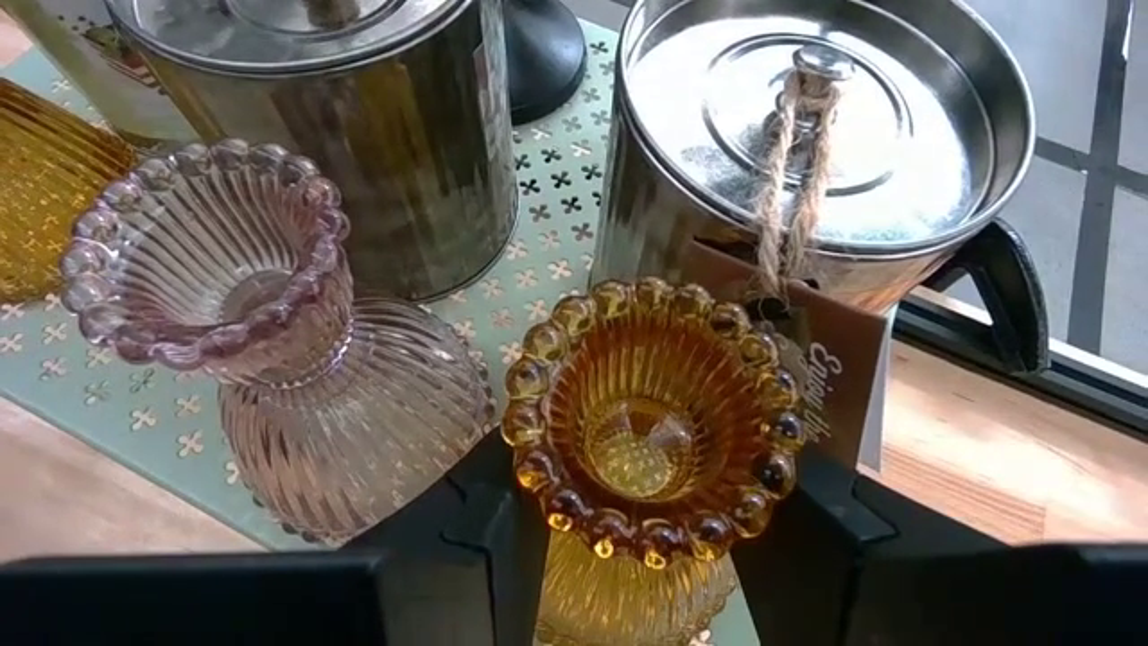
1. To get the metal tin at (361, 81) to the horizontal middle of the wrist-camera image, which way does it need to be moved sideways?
Right
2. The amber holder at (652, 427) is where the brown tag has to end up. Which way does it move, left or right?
Left
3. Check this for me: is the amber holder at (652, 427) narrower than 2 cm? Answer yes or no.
No
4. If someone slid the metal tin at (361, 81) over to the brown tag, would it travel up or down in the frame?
Down
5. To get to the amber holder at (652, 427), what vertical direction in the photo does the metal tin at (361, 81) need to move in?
Down
